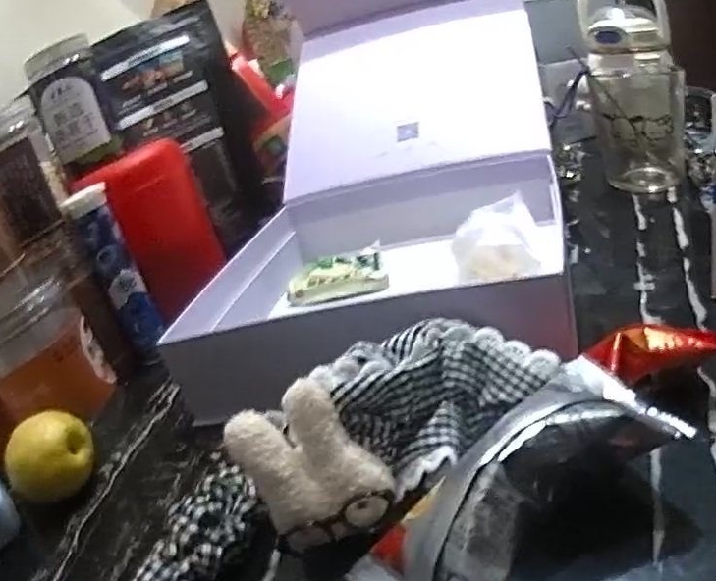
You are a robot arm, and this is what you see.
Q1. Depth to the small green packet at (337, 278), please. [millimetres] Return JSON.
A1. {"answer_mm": 441}

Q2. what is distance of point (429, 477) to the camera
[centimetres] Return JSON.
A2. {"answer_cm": 22.0}

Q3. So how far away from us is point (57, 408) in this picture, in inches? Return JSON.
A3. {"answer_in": 14.4}

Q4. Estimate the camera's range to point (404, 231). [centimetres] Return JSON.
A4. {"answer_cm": 50.1}

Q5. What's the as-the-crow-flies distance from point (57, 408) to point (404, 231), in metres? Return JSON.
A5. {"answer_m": 0.299}

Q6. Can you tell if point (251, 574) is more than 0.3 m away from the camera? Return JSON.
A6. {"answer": false}

